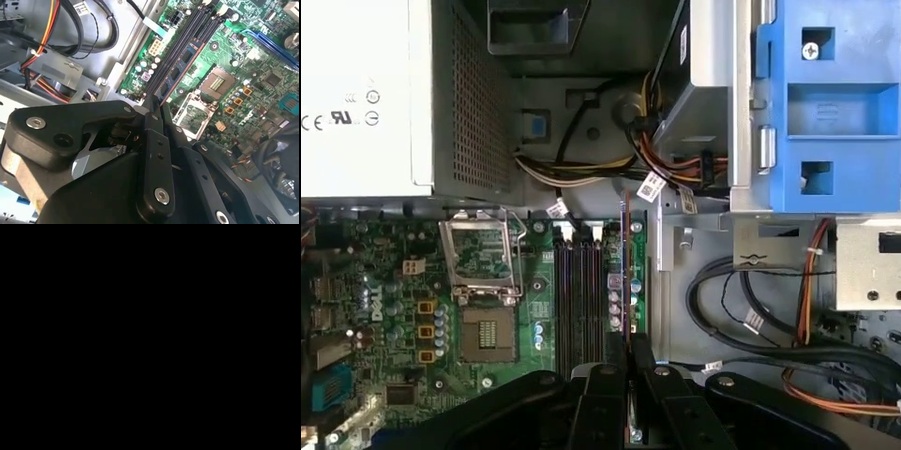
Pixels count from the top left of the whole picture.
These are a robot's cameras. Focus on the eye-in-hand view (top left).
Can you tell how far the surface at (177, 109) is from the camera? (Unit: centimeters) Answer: It's about 28.6 centimeters away.
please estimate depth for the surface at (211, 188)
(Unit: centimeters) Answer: Roughly 7.6 centimeters.
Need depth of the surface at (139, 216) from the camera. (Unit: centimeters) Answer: 6.0 centimeters, roughly.
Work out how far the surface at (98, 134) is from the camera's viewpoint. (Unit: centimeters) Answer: Somewhere near 10.2 centimeters.
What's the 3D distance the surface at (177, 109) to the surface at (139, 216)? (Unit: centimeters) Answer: That's roughly 23.4 centimeters.
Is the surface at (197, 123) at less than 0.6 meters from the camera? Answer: yep
